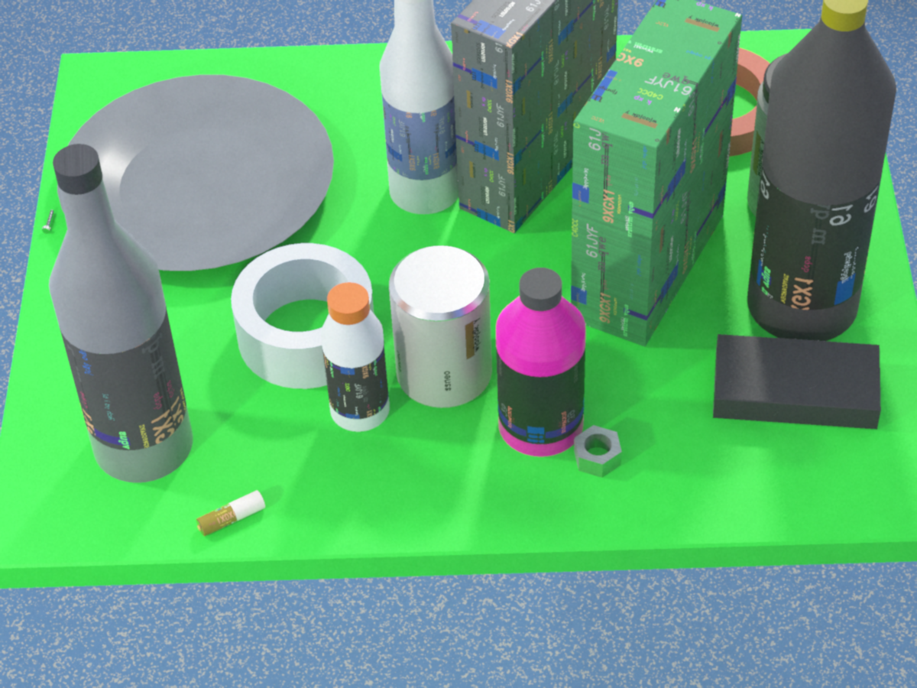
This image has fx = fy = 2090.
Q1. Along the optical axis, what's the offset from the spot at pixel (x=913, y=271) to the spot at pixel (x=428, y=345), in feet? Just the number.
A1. -4.2

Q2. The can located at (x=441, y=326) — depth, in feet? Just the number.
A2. 5.0

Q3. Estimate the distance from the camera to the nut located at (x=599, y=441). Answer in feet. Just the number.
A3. 5.1

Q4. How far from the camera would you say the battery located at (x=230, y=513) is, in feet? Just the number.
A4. 5.0

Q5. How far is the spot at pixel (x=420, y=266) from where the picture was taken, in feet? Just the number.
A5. 5.1

